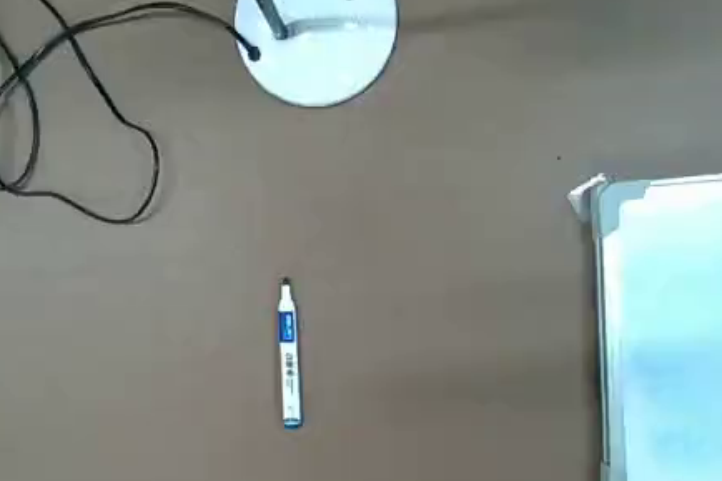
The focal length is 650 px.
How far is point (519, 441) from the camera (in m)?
0.59
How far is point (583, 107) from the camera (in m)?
0.56
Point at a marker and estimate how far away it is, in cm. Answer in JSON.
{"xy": [290, 358], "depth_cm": 58.6}
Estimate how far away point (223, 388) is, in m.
0.60
